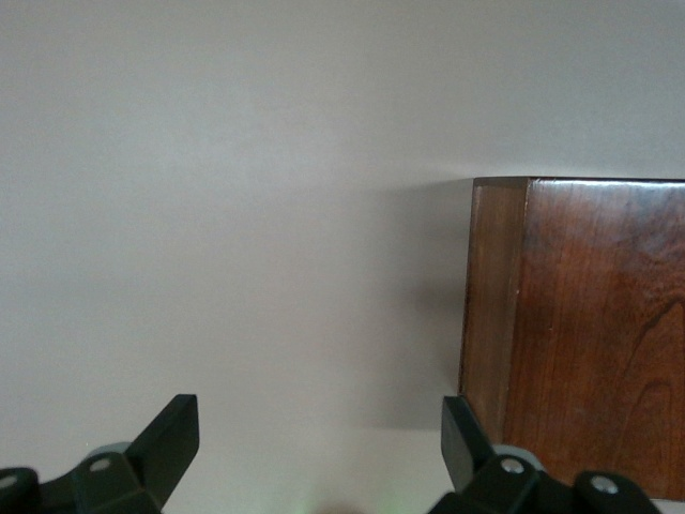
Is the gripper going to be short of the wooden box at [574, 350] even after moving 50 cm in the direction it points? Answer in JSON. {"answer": false}
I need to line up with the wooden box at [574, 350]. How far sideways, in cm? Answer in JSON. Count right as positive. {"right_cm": 24.4}
